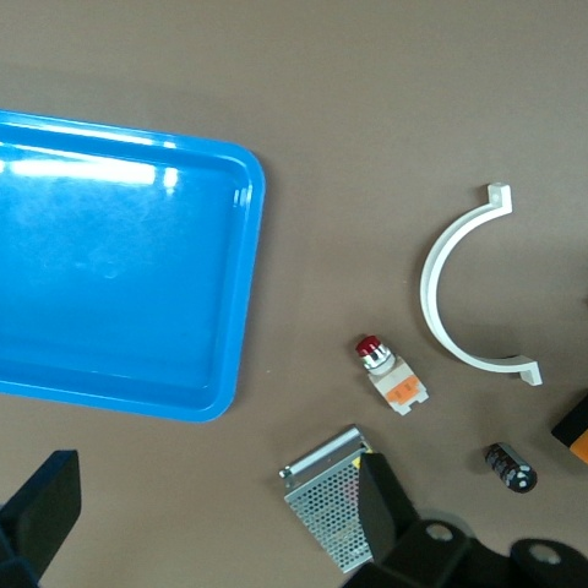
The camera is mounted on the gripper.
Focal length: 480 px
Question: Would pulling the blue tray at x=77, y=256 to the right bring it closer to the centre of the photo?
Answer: Yes.

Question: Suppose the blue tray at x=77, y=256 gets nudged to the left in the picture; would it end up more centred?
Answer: No.

